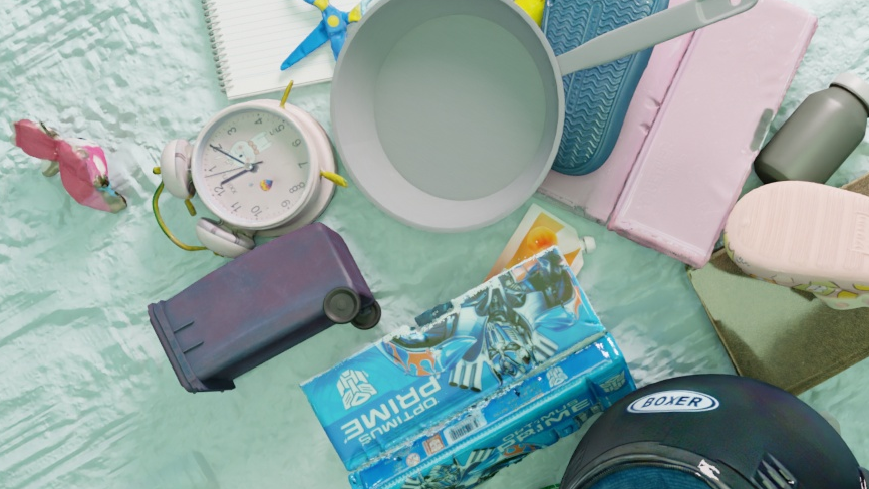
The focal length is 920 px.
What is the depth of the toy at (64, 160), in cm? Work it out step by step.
Opposite edges: (20, 119), (124, 208)
Actual size ≈ 11.4 cm
Size in the image = √((124 - 20)² + (208 - 119)²) = 137 px
Depth = focal length · actual size / size in the image = 920 · 11.4 / 137 = 76.6 cm
